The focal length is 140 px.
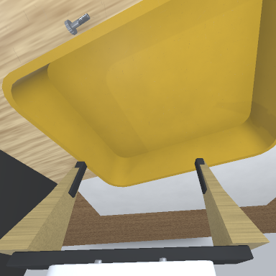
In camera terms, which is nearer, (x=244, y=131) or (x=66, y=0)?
(x=66, y=0)

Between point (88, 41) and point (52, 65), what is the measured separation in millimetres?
119

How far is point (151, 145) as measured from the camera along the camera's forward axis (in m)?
0.316

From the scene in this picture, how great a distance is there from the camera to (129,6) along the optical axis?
16.5 cm

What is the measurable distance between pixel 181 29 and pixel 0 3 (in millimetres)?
208

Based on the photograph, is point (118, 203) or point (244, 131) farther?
point (118, 203)

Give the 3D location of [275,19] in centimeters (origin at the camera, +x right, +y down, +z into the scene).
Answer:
(15.0, -12.9, 13.4)

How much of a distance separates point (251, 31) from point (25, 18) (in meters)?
0.281

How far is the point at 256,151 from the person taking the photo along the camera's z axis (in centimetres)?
21.2

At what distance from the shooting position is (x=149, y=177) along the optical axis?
11.01 inches

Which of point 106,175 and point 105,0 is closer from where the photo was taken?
point 105,0

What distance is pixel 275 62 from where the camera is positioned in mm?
149

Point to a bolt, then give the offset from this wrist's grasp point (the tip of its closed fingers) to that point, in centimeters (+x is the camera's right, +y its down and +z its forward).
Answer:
(76,24), offset (-7.4, -15.7, 4.0)

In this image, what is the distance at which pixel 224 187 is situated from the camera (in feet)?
1.461

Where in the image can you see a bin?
[170,85]

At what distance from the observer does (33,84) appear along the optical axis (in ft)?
0.657

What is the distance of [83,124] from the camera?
0.273m

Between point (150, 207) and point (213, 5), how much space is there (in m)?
0.605

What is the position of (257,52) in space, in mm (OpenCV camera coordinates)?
(169, -120, 176)
